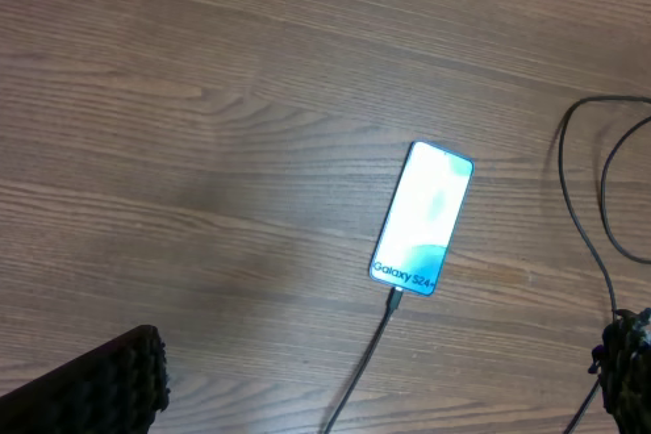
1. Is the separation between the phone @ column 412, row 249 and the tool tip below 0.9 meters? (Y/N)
Y
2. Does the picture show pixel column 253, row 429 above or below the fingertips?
below
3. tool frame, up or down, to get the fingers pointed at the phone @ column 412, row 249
down
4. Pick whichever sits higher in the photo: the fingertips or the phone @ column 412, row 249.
the phone @ column 412, row 249
